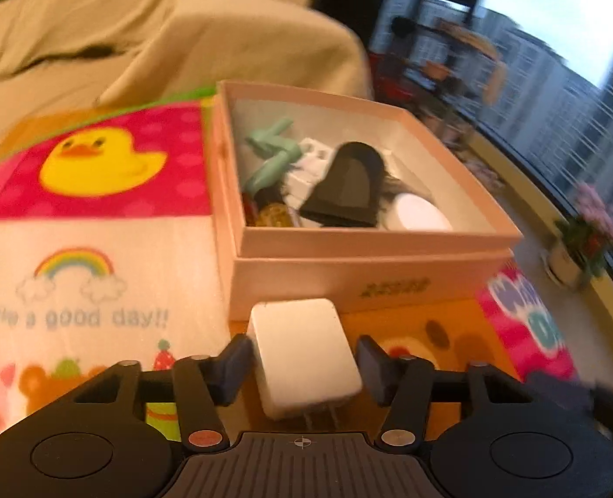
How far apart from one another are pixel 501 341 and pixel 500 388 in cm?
17.2

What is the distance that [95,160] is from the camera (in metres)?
0.242

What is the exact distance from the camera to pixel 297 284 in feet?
0.534

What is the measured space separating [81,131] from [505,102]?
2620 mm

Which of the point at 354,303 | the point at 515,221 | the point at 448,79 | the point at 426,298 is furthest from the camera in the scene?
the point at 448,79

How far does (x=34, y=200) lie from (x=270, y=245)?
207 millimetres

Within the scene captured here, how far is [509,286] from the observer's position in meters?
0.263

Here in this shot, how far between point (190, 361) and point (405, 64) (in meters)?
2.790

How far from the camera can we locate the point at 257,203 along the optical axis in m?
0.227

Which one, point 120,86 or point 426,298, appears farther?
point 120,86

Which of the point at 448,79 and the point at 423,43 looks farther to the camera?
the point at 423,43

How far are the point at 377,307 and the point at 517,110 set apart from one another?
99.03 inches

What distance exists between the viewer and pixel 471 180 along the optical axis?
0.794 ft

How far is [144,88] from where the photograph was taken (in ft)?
1.101

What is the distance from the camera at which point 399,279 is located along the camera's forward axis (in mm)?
186

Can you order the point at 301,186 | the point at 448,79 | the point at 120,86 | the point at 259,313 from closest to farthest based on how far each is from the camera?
the point at 259,313, the point at 301,186, the point at 120,86, the point at 448,79

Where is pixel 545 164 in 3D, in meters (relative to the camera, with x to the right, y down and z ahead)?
(1.694, -0.619, 1.809)

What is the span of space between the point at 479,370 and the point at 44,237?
25.1 cm

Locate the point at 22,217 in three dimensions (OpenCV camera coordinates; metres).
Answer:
(-0.212, -0.027, 0.175)

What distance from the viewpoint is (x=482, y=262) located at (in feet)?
0.652

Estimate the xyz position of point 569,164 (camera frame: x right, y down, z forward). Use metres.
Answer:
(1.797, -0.606, 1.651)

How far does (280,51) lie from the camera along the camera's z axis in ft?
1.187

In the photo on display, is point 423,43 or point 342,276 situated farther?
point 423,43
